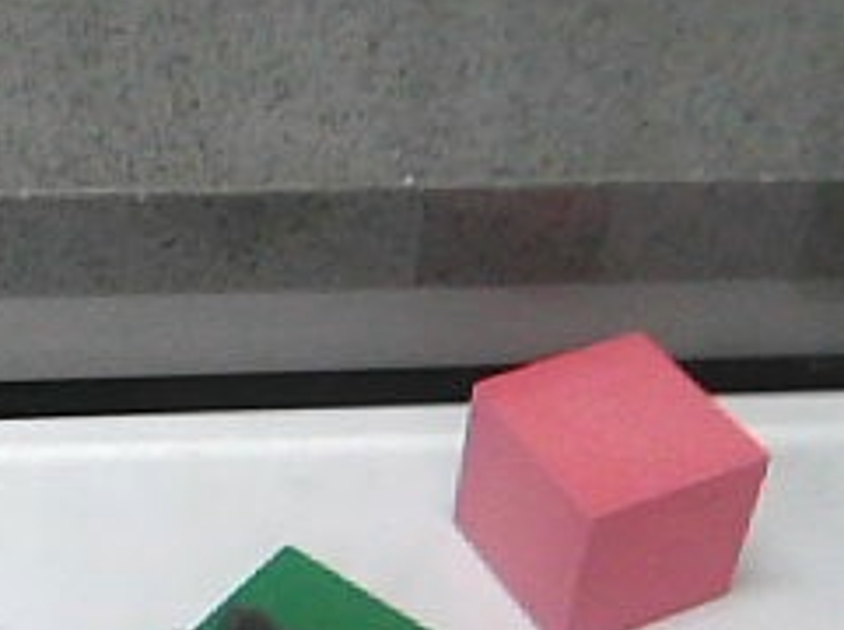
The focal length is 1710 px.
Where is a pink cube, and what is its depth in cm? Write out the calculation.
Pixel: (607, 488)
Endpoints: (467, 538), (746, 434)
Span in the image = √((746 - 467)² + (538 - 434)²) = 298 px
True span ≈ 8.8 cm
Depth = focal length × true span / span in the image = 1710 × 8.8 / 298 = 50.5 cm
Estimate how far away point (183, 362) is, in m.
0.572
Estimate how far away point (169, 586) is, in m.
0.521
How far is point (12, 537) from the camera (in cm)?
53.5
